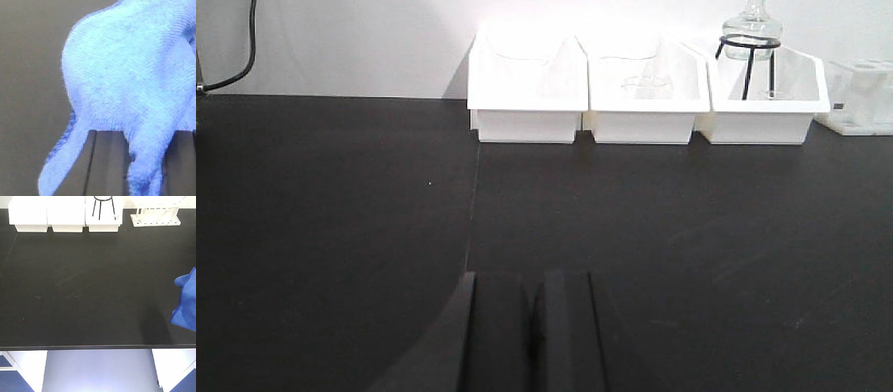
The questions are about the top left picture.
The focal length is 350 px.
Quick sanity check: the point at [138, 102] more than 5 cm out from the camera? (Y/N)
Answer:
Y
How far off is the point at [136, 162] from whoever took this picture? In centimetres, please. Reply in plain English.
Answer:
The distance from the camera to the point at [136, 162] is 10.6 cm.
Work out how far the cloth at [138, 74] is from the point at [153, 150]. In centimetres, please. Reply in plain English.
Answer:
The direct distance between the cloth at [138, 74] and the point at [153, 150] works out to 2.9 cm.
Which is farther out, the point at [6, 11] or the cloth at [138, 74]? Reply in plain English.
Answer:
Comparing how far the point at [6, 11] and the cloth at [138, 74] are from the camera, the farther is the point at [6, 11].
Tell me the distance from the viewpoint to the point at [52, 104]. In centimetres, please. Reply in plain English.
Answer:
From the lens, the point at [52, 104] is about 38.7 cm away.
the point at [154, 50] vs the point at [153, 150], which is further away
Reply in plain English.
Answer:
Of the point at [154, 50] and the point at [153, 150], the more distant from the viewpoint is the point at [154, 50].
